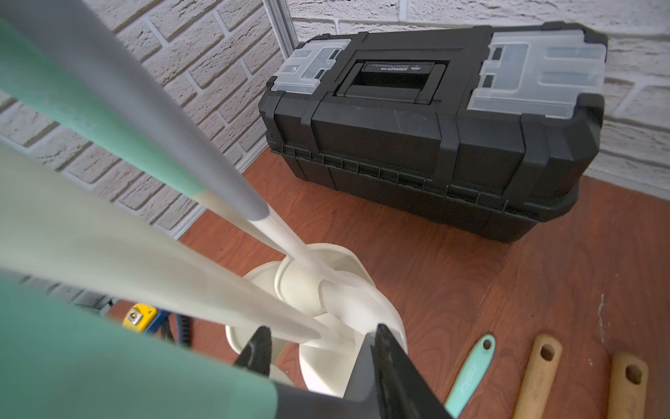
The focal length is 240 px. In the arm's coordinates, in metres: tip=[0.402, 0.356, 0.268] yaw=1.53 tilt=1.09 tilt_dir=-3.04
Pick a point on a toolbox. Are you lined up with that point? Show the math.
Toolbox: pixel (447, 124)
Going straight down, the gripper lands at: (374, 368)
Offset right in the picture ≈ 0.109 m
Offset up in the picture ≈ 0.186 m
Picture right, in the arm's axes = (cos(yaw), sin(yaw)) = (cos(1.53), sin(1.53)) = (0.041, 0.999)
Picture up, in the arm's axes = (-sin(yaw), cos(yaw)) = (-0.999, 0.041)
Move = offset right · picture right + offset up · picture up = 0.109 · (0.041, 0.999) + 0.186 · (-0.999, 0.041) = (-0.181, 0.117) m
Goal = tip + move = (0.402, 0.356) + (-0.181, 0.117) = (0.221, 0.473) m
Length of the move = √((-0.181)² + 0.117²) = 0.216 m
Lined up (within 0.02 m)? 0.216 ≥ 0.02, so no
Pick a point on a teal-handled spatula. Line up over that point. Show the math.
Teal-handled spatula: pixel (478, 361)
Going straight down, the gripper lands at: (374, 368)
Offset right in the picture ≈ 0.118 m
Offset up in the picture ≈ 0.006 m
Picture right, in the arm's axes = (cos(yaw), sin(yaw)) = (cos(1.53), sin(1.53)) = (0.041, 0.999)
Picture up, in the arm's axes = (-sin(yaw), cos(yaw)) = (-0.999, 0.041)
Move = offset right · picture right + offset up · picture up = 0.118 · (0.041, 0.999) + 0.006 · (-0.999, 0.041) = (-0.001, 0.118) m
Goal = tip + move = (0.402, 0.356) + (-0.001, 0.118) = (0.401, 0.474) m
Length of the move = √((-0.001)² + 0.118²) = 0.118 m
Lined up to begin with (within 0.02 m)? 0.118 ≥ 0.02, so no
